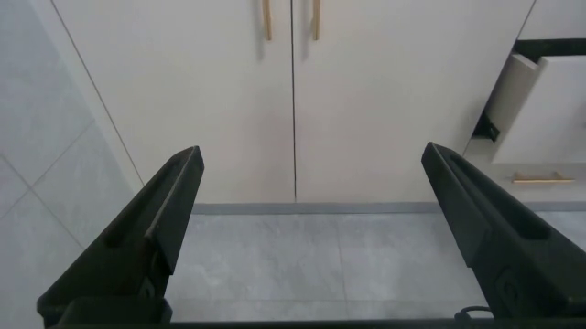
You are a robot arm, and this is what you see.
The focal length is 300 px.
Is the cabinet doors at pixel [183, 91] in excess of 32 centimetres from the lens? (Y/N) Y.
the camera and point [504, 90] more than 45 centimetres apart? (Y/N) Y.
Say the depth of point [392, 308]. A rough figure will do. Don't use digits. Seventy-six centimetres.
distance from the cabinet doors at pixel [183, 91] to point [392, 308]? A rough figure will do. Don't use digits. Seventy-two centimetres.
How far away from the viewer does point [294, 244] sit? A rough figure will do. Don't use digits. Ninety centimetres.
Pick the nearer of point [495, 73] and point [349, 310]. Point [495, 73].
What distance separates point [309, 189] from the camera? A rough figure will do. Don't use digits. Eighty-two centimetres.
Please verify whether the lens is less than 100 centimetres from point [427, 66]. (Y/N) Y.
